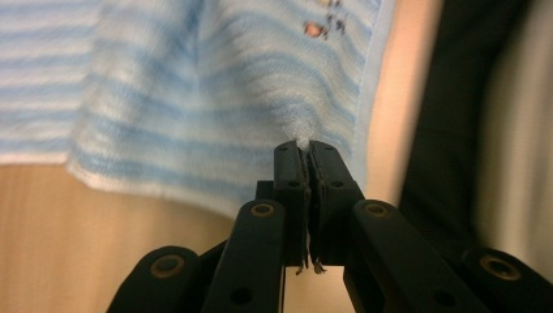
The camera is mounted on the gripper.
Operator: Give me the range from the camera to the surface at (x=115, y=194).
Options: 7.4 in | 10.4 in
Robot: 7.4 in
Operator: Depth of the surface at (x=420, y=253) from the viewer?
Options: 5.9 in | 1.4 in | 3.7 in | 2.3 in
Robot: 2.3 in
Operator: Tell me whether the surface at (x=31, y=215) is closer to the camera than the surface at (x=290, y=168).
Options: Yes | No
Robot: No
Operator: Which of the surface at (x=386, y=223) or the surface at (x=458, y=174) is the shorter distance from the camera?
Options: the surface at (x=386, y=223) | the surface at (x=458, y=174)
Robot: the surface at (x=386, y=223)
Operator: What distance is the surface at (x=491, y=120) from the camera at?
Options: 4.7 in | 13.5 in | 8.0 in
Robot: 8.0 in
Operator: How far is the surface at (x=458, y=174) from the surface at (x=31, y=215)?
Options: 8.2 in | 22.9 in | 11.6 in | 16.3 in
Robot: 11.6 in
